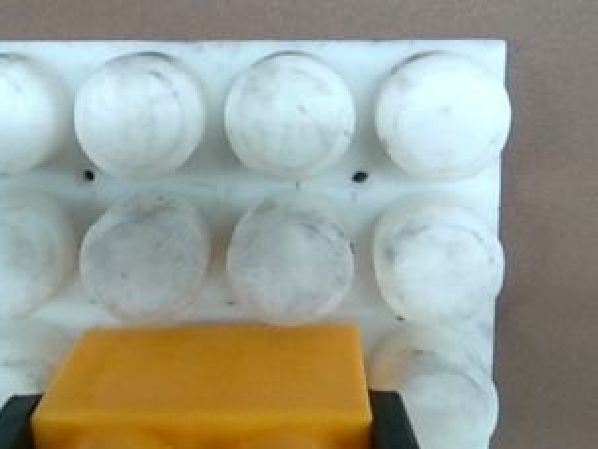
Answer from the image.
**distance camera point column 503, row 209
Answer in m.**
Its depth is about 0.185 metres.

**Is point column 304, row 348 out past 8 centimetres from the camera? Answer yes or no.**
yes

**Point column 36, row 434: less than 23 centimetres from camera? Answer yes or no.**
yes

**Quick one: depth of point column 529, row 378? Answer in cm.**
The camera is 19.6 centimetres from point column 529, row 378.

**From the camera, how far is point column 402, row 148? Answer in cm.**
Roughly 16.1 centimetres from the viewpoint.

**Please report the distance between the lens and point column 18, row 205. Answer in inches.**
About 6.6 inches.

